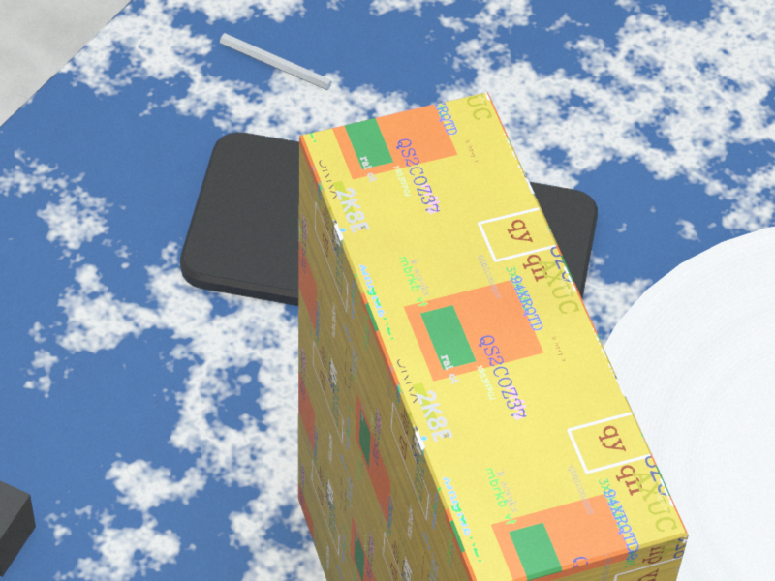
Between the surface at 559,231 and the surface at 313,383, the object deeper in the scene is the surface at 559,231.
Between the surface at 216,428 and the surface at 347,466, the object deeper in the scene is the surface at 216,428.
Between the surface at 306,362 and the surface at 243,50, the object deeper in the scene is the surface at 243,50.
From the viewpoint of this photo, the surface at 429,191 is 64.8 cm away.
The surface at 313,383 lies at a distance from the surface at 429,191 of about 10.7 cm.
